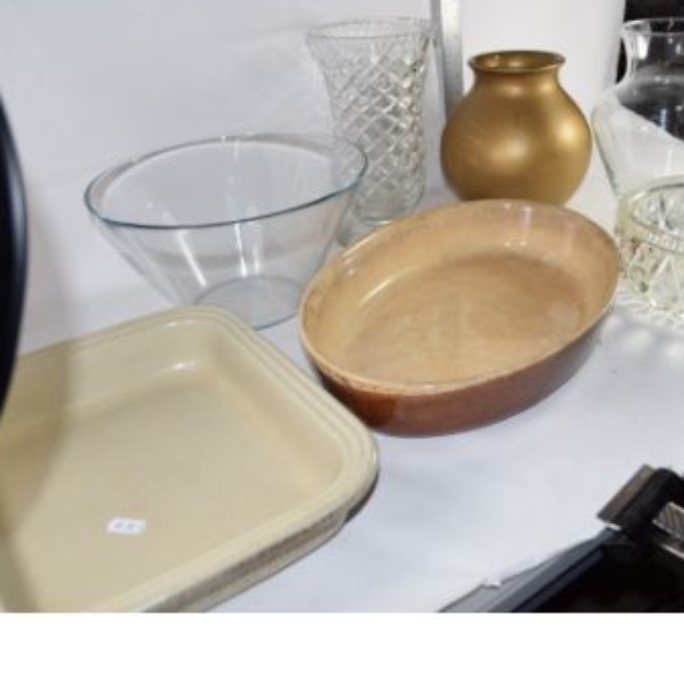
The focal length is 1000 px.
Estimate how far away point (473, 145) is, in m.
0.893
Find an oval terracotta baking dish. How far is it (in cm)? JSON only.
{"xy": [459, 313], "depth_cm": 79.6}
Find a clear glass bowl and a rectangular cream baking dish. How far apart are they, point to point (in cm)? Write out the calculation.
Clear glass bowl: at (230, 218), depth: about 88.8 cm
Rectangular cream baking dish: at (153, 473), depth: about 69.1 cm
Offset in the image plane: about 19.3 cm
Depth offset = 88.8 - 69.1 = 19.7 cm
Total distance = sqrt(offset in the image plane^2 + depth offset^2) = sqrt(19.3^2 + 19.7^2) = 27.6 cm
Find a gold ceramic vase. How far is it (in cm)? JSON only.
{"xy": [516, 132], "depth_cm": 87.8}
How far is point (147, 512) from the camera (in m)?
0.660
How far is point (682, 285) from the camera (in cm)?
80.1
